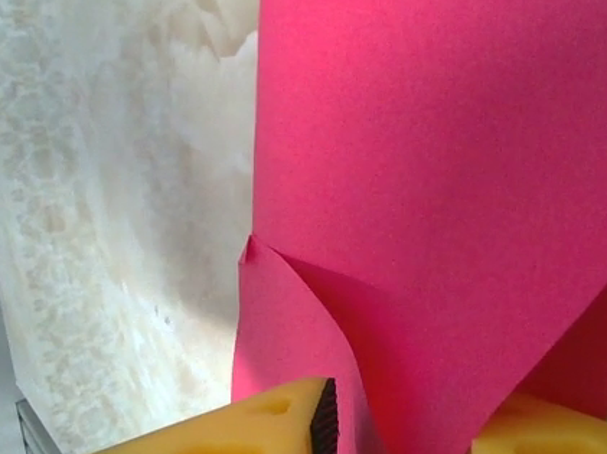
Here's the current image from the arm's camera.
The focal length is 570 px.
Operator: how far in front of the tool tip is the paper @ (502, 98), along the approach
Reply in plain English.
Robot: To be level with the paper @ (502, 98), the gripper must still advance 0.5 in.
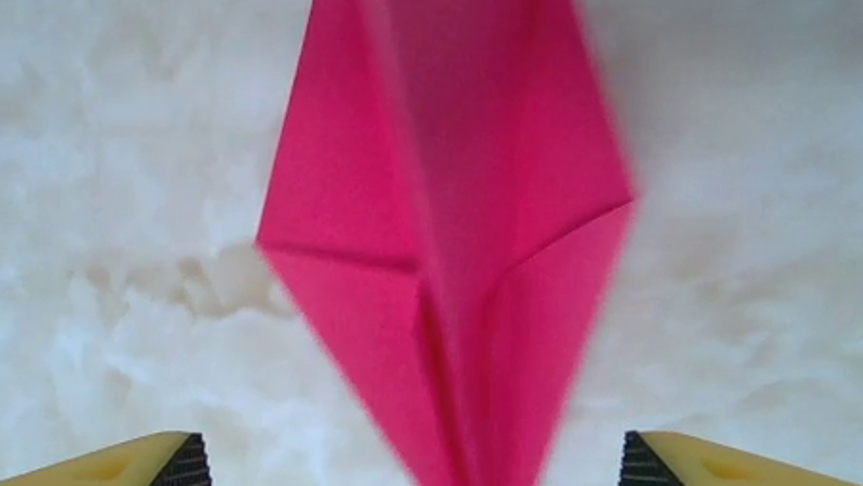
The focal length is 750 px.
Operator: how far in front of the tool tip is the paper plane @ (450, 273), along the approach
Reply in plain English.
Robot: To be level with the paper plane @ (450, 273), the gripper must still advance 4.8 in.
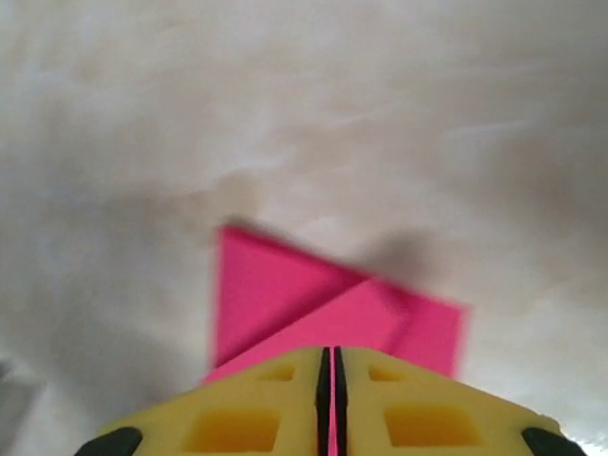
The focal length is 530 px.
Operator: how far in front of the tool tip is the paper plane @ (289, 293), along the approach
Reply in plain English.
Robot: To be level with the paper plane @ (289, 293), the gripper must still advance 2.6 in.
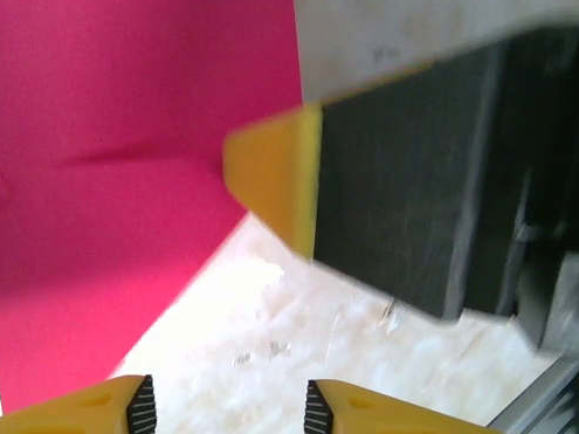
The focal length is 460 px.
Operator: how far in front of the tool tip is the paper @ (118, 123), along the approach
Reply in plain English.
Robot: To be level with the paper @ (118, 123), the gripper must still advance 2.7 in.
